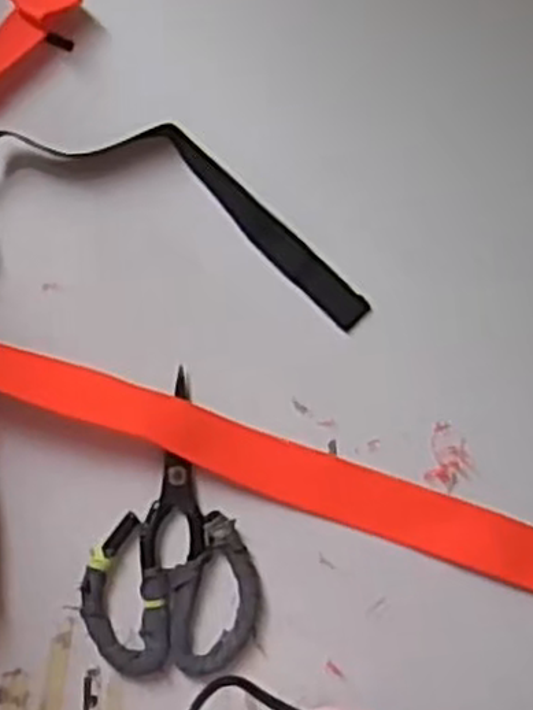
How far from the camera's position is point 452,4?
2.189 feet

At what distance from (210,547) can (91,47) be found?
1.098 feet

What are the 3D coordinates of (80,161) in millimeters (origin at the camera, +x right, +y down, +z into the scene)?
(-122, -126, 626)

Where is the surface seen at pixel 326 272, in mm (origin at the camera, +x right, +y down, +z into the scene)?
(38, -53, 627)

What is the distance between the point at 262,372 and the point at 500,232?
188 mm

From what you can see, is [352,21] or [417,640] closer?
[417,640]

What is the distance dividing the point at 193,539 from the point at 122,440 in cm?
7.6

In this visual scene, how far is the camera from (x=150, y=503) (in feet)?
1.948

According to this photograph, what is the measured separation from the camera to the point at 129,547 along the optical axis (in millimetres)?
591

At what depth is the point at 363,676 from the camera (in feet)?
1.970

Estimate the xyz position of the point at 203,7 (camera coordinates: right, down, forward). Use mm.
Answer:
(-45, -243, 679)

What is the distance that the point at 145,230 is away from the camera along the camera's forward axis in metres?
0.621

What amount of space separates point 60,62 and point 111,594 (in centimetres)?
34.5

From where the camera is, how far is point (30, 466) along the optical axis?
0.594 meters

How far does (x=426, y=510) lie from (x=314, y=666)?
0.121m

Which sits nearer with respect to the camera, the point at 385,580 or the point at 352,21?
the point at 385,580

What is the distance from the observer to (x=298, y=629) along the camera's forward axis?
60.1 cm

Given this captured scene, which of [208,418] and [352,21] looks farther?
[352,21]

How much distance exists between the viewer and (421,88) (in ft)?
2.217

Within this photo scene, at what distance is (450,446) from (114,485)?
0.214m

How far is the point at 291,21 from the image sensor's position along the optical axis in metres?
0.683
